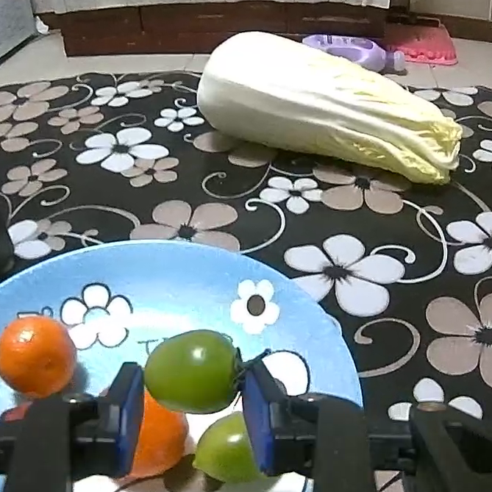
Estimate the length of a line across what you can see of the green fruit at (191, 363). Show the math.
True span ≈ 2.1 cm
Endpoints: (191, 331), (191, 412)
Apparent span = 412 - 331 = 81 px
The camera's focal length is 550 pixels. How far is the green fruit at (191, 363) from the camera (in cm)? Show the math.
Depth = focal length · true span / apparent span = 550 · 2.1 / 81 = 14.3 cm
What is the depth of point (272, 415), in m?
0.100
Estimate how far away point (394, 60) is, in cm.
155.6
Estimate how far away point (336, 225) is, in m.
0.345
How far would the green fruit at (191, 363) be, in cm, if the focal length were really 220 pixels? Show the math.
Depth = focal length · true span / apparent span = 220 · 2.1 / 81 = 5.7 cm
